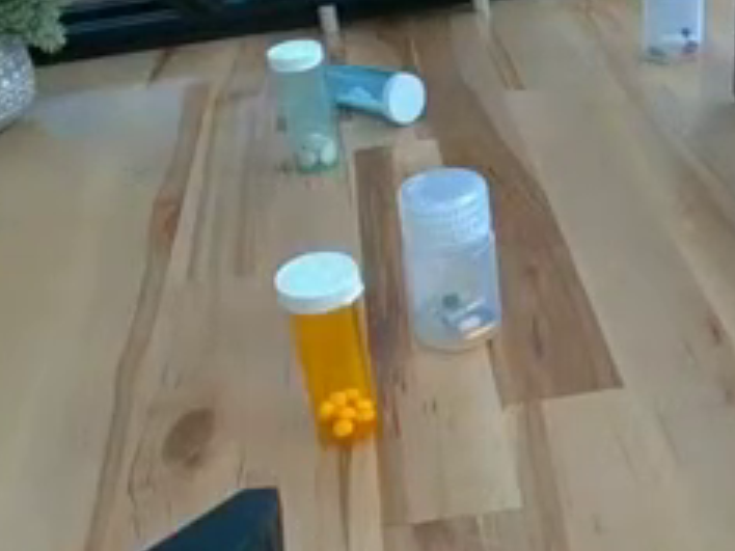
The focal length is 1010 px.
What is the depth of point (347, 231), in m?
0.464
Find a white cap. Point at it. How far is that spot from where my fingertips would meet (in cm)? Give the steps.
Where the fingertips would meet: pixel (544, 526), depth ≈ 10.9 cm
White cap: pixel (319, 284), depth ≈ 31.4 cm
Ahead = object depth - fingertip depth = 31.4 - 10.9 = 20.5 cm
Right of the fingertips ≈ -5.0 cm
Down from the fingertips ≈ -4.0 cm
Straight-line distance = √(ahead² + right² + down²) = √(20.5² + (-5.0)² + (-4.0)²) = 21.5 cm
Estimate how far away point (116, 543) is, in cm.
31.7
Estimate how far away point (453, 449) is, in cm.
33.7
